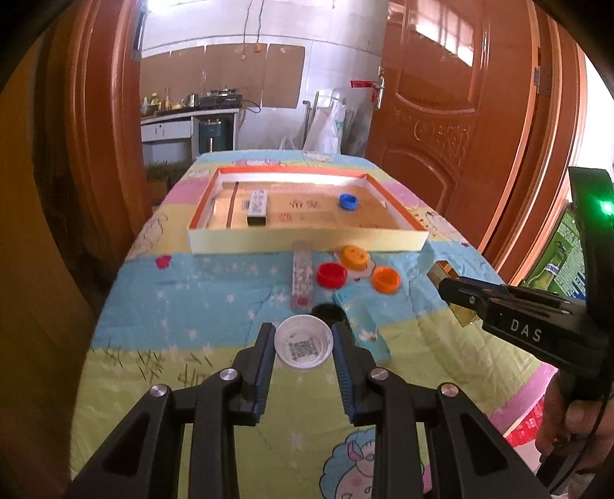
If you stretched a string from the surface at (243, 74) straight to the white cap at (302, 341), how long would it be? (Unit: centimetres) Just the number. 228.1
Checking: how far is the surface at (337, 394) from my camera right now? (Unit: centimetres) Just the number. 15.0
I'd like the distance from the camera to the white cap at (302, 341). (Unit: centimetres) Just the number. 11.6
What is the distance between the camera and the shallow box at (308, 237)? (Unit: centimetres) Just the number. 25.6
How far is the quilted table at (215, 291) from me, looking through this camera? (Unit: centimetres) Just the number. 20.8
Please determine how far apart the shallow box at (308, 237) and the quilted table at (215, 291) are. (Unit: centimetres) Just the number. 11.4
